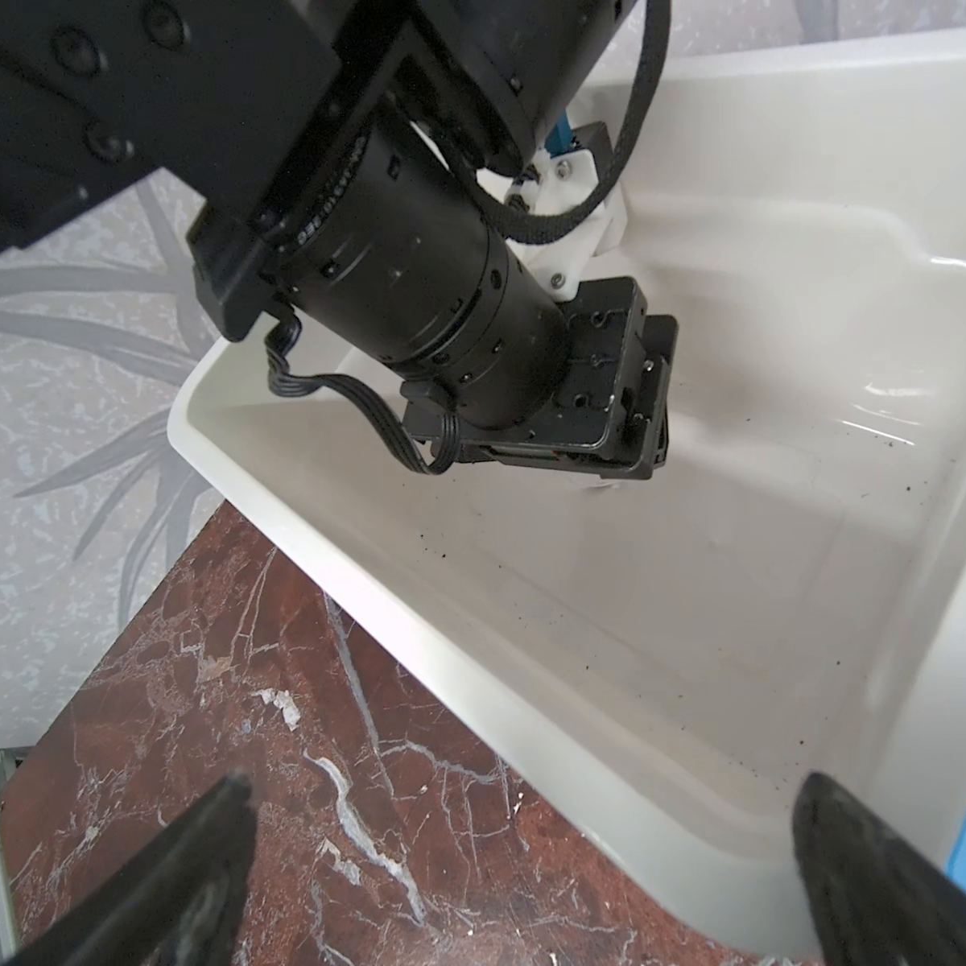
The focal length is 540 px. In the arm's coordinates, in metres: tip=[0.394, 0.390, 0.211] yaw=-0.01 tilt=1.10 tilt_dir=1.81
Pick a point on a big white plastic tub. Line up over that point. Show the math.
Big white plastic tub: at (916, 212)
Spot straight below the gripper: (570, 809)
Offset right in the image ≈ 0.131 m
Offset up in the image ≈ 0.179 m
Image right, in the arm's axes = (cos(yaw), sin(yaw)) = (cos(-0.01), sin(-0.01)) = (1.000, -0.010)
Image up, in the arm's axes = (-sin(yaw), cos(yaw)) = (0.010, 1.000)
Move = offset right × image right + offset up × image up = 0.131 × (1.000, -0.010) + 0.179 × (0.010, 1.000) = (0.133, 0.178) m
Goal = tip + move = (0.394, 0.390) + (0.133, 0.178) = (0.527, 0.568) m
Length of the move = √(0.133² + 0.178²) = 0.222 m
Lined up before moving (within 0.02 m)? 0.222 ≥ 0.02, so no
